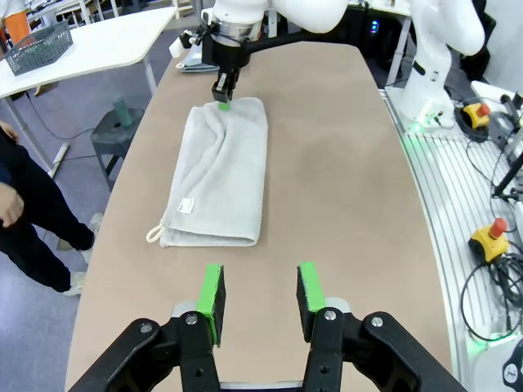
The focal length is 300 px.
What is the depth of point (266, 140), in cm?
60.5
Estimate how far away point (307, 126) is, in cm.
62.8
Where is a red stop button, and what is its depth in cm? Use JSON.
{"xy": [492, 233], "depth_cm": 53.7}
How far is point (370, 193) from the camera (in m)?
0.52
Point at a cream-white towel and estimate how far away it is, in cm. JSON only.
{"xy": [221, 167], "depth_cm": 56.4}
